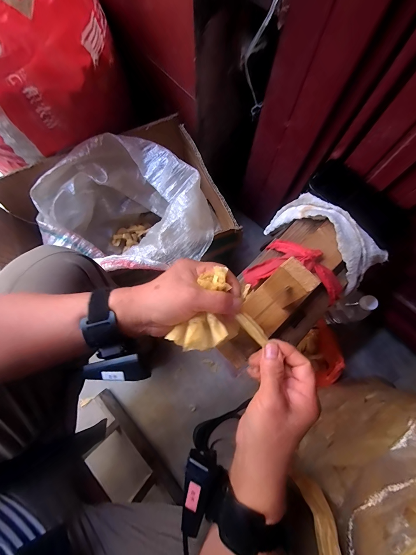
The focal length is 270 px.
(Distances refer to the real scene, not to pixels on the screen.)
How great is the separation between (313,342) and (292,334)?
325 millimetres

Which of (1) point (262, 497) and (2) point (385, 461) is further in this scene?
(2) point (385, 461)

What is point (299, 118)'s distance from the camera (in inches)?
17.38

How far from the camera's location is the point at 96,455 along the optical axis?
0.640m

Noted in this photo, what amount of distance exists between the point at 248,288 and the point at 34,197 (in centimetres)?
46.9

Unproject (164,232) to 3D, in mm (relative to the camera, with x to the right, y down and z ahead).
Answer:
(-81, -83, 496)

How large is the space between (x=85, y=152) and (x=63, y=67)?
13.0cm

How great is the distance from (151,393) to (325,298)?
0.505 m

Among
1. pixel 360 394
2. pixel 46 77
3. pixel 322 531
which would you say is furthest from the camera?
pixel 360 394

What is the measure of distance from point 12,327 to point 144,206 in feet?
1.414

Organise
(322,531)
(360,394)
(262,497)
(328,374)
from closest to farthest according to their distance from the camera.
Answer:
(262,497)
(322,531)
(360,394)
(328,374)

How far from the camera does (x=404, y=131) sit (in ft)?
1.164

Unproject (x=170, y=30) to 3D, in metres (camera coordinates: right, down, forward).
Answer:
(-0.069, -0.458, 0.495)

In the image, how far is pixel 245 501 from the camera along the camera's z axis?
0.786ft

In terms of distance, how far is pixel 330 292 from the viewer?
392 mm

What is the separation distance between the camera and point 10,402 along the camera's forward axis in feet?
1.011

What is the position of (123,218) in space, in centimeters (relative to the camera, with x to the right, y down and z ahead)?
(-21.6, -15.0, 68.5)

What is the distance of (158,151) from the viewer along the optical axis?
0.532 meters

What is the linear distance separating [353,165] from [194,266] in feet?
1.134

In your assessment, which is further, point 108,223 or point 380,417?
point 108,223

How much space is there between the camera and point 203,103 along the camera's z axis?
0.517 metres

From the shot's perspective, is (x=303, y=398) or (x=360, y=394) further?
(x=360, y=394)

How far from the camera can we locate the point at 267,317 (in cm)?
38.0
